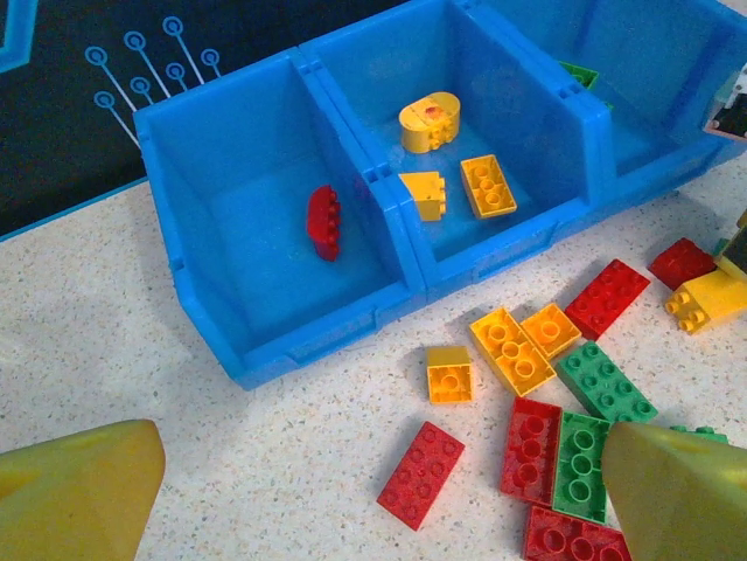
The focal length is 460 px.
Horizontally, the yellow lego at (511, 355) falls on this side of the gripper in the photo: right
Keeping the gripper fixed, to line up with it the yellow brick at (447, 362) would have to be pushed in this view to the left.
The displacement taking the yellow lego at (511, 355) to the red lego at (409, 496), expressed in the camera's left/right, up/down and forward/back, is 8.0 centimetres to the left, 8.6 centimetres down and 4.2 centimetres back.
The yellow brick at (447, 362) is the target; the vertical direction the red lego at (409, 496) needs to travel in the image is up.
